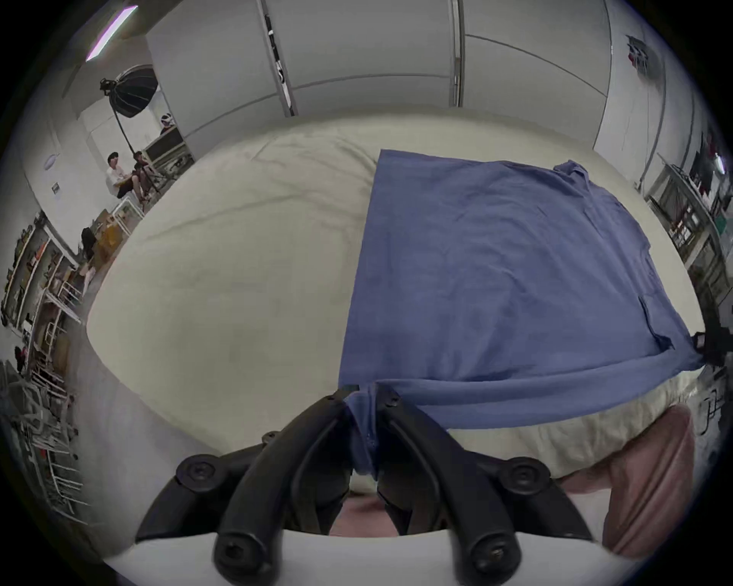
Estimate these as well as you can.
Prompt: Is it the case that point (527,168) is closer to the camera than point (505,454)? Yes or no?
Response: No

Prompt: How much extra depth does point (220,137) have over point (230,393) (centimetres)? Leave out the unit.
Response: 91.2

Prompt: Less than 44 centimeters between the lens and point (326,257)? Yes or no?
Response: Yes

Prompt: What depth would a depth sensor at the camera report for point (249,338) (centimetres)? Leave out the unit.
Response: 20.7

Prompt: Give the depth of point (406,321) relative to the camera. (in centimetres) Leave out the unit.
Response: 19.5

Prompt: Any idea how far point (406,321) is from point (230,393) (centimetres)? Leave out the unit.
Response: 19.3

